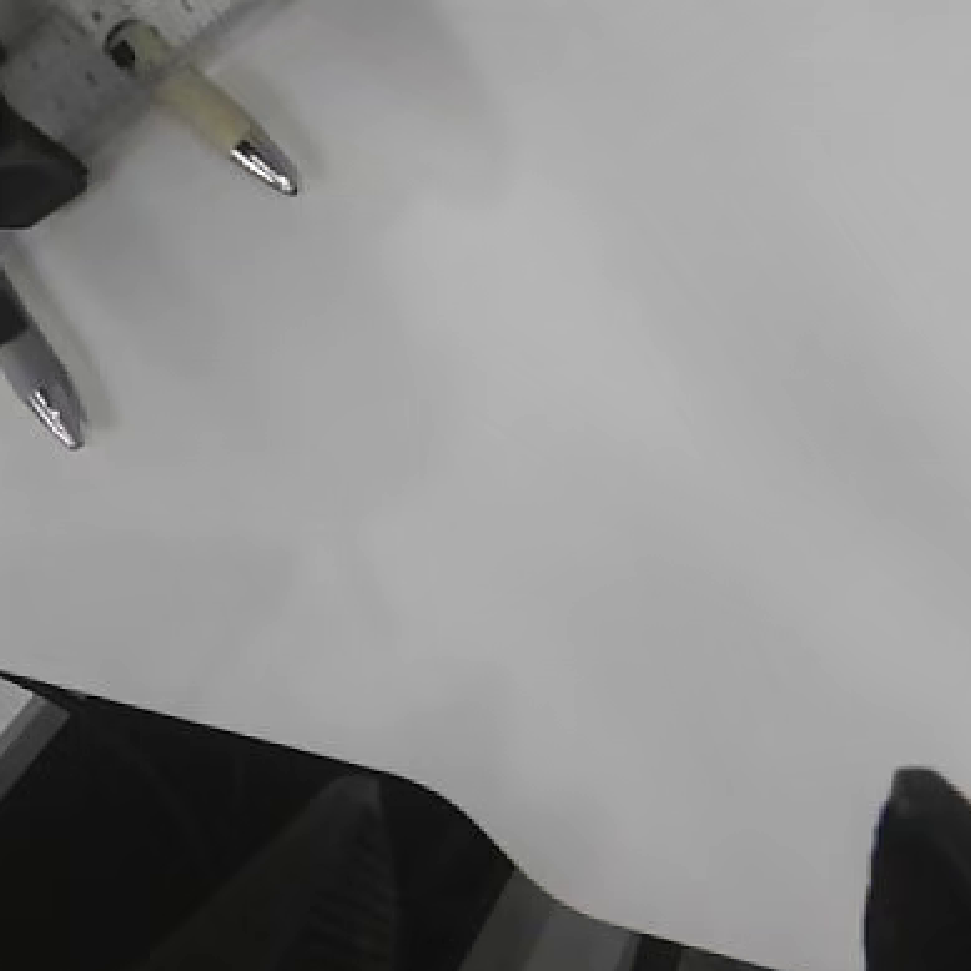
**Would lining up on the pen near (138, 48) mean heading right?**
no

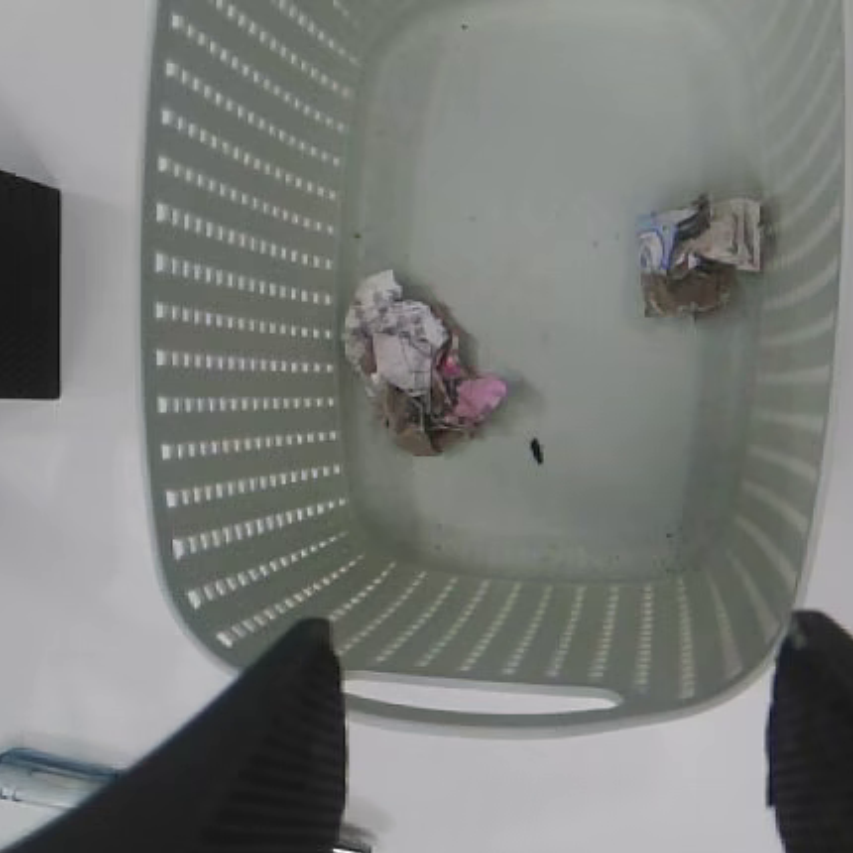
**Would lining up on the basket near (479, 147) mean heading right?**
no

